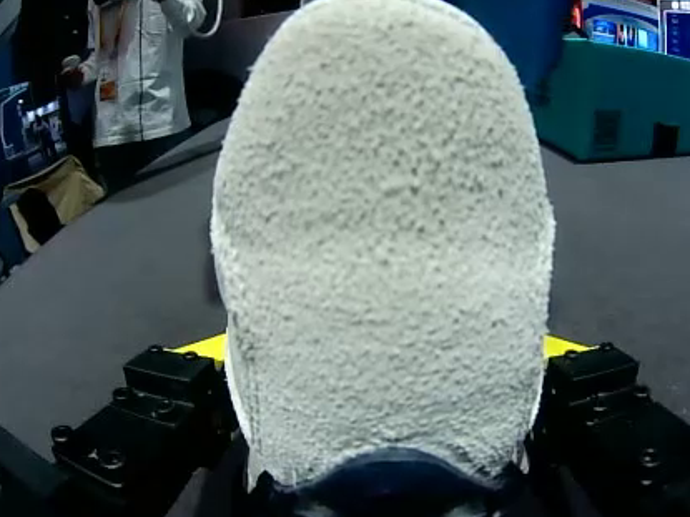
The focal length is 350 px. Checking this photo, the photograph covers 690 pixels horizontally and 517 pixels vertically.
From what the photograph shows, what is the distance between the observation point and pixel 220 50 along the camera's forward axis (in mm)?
2168

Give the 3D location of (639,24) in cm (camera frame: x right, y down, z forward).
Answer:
(475.4, -363.1, 322.0)

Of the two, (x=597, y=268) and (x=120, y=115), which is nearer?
(x=597, y=268)

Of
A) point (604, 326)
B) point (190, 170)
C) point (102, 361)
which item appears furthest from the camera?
point (190, 170)

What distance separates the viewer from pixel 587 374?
2.44 inches

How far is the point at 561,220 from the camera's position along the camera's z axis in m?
0.23

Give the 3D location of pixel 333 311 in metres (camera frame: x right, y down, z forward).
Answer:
(-0.002, 0.008, 0.056)

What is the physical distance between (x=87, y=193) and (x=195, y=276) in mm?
1844

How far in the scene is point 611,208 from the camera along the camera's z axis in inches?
8.97

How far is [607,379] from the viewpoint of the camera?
0.06 meters

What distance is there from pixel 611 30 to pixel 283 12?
5.24 metres

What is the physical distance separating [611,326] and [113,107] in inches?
50.40

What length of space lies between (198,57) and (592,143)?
2.70 m

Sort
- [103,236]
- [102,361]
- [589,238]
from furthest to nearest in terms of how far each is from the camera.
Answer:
1. [103,236]
2. [589,238]
3. [102,361]

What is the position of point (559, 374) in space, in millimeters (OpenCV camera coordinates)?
(49, 29, 69)

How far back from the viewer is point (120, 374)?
0.492 feet

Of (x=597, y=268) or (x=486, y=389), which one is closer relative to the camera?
(x=486, y=389)

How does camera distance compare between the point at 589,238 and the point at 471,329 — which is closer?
the point at 471,329

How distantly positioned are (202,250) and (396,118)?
23.8cm

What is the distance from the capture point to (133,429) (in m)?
0.06

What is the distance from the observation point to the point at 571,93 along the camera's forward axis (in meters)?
0.31

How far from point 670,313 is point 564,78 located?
31.5 centimetres

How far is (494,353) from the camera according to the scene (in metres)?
0.06
